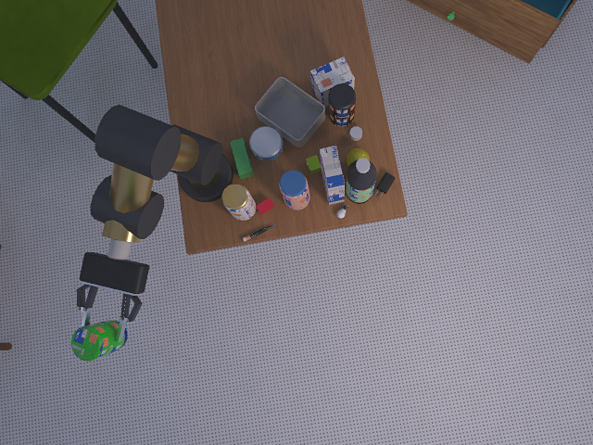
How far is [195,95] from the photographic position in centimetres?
149.3

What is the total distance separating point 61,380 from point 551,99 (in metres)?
2.09

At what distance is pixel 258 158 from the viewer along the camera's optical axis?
144.3cm

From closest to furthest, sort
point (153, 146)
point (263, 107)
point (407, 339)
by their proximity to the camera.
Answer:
1. point (153, 146)
2. point (263, 107)
3. point (407, 339)

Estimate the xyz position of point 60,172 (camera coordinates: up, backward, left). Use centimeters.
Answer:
(19.4, -218.3, 92.2)

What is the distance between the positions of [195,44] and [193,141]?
1.482 ft

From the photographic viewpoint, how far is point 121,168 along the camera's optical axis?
1.03 meters

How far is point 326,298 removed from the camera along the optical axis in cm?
200.9

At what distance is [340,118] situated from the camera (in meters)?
1.38

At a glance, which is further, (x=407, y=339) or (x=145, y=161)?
(x=407, y=339)

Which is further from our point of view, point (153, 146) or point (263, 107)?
point (263, 107)

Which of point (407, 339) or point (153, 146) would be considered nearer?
point (153, 146)

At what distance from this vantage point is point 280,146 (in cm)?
141.0

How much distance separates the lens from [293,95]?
146.9 centimetres

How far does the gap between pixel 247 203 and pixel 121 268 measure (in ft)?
1.05

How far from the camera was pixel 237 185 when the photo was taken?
1300mm

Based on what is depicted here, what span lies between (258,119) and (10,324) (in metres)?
1.31

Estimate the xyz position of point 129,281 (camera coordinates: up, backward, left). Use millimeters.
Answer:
(-123, -1168, 350)

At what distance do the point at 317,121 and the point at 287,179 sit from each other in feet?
0.70

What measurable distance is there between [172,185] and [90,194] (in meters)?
0.32

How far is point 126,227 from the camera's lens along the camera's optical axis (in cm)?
116.0

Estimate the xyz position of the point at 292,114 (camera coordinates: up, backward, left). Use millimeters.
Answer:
(283, -1458, 11)

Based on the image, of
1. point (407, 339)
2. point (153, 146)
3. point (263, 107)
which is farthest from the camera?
point (407, 339)
